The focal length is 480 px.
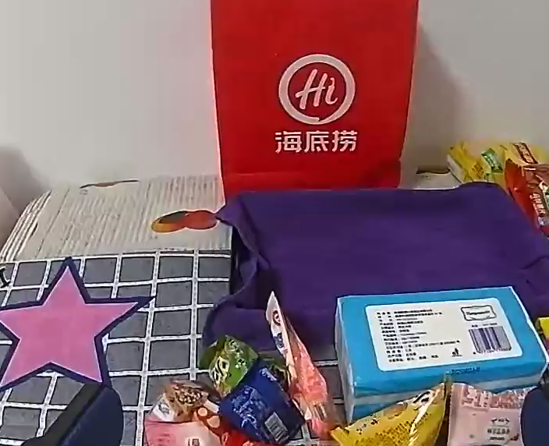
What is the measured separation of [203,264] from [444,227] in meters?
0.283

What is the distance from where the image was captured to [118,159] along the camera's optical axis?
2.175ft

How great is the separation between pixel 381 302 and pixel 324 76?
26.6 centimetres

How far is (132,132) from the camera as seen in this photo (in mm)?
646

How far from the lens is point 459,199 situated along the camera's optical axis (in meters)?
0.561

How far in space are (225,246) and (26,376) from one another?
259 millimetres

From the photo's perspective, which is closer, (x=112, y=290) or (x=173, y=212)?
(x=112, y=290)

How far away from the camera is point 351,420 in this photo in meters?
0.330

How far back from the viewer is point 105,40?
0.574 metres

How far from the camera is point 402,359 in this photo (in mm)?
319

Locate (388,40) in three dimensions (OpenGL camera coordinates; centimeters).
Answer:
(12.1, 20.2, -49.0)

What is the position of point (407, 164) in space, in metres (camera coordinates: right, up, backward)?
(0.202, 0.092, -0.713)

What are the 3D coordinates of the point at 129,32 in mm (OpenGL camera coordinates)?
(-192, 248, -572)

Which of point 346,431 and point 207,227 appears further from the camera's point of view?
point 207,227

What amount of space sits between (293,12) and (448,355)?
36.5cm

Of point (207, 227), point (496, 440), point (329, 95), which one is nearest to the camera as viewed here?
point (496, 440)

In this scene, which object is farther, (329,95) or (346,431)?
(329,95)

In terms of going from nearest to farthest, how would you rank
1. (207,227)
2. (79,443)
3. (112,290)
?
(79,443)
(112,290)
(207,227)

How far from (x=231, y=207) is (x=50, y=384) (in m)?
0.274

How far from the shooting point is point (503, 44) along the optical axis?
2.045ft

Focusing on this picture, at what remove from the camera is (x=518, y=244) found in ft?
1.588

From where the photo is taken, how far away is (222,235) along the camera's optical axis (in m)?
0.555
